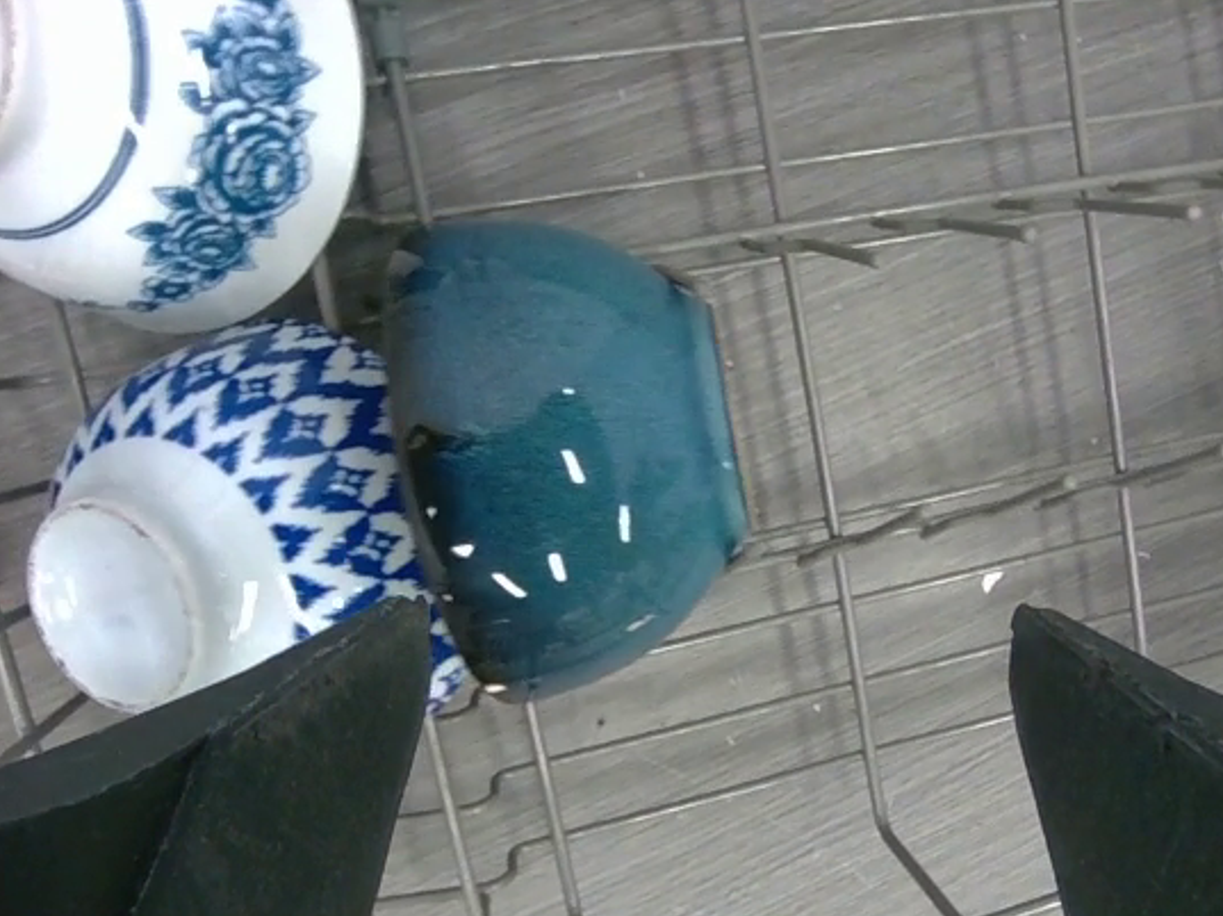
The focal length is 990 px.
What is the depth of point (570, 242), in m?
0.226
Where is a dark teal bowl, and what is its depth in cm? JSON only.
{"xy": [575, 500], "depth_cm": 20.4}
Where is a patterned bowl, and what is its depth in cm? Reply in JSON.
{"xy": [105, 90], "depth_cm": 19.3}
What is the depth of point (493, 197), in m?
0.321
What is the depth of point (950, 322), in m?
0.364
